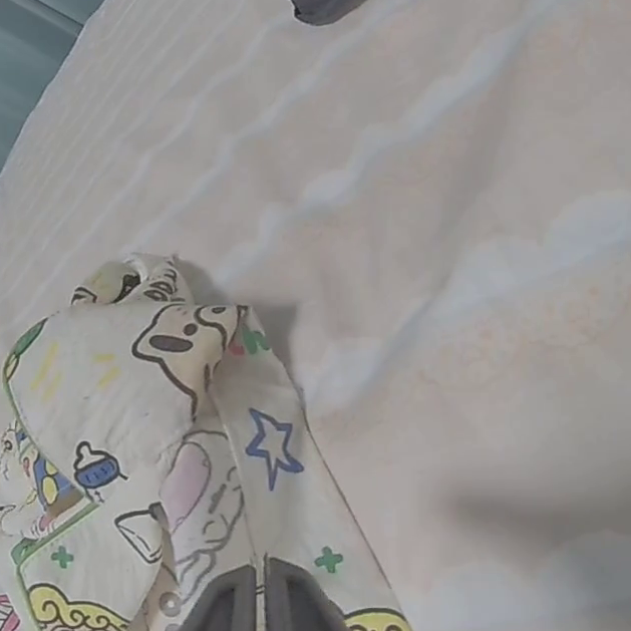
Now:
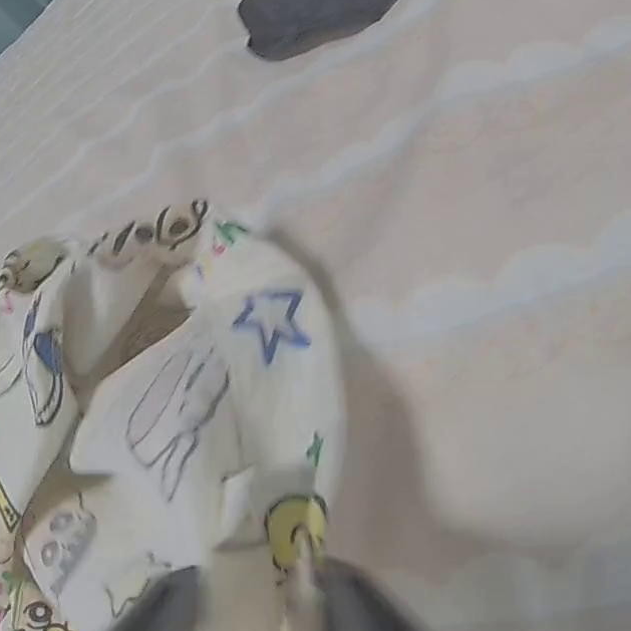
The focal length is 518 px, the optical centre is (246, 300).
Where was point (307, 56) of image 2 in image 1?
[361, 9]
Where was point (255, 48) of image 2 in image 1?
[303, 16]
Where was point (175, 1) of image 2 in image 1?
out of view
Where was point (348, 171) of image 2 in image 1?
[438, 113]
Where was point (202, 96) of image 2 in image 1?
[258, 77]
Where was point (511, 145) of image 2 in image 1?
[613, 48]
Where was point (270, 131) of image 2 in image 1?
[340, 93]
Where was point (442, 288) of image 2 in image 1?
[577, 215]
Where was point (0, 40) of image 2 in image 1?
[40, 78]
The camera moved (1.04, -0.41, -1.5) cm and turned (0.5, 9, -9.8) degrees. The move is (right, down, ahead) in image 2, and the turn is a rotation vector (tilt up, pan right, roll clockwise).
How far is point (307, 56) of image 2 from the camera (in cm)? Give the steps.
Match in image 1: (361, 9)
Lens distortion: too large to triangulate
Depth: about 24.9 cm
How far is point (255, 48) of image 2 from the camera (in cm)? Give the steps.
Match in image 1: (303, 16)
Lens distortion: too large to triangulate
Depth: about 27.4 cm
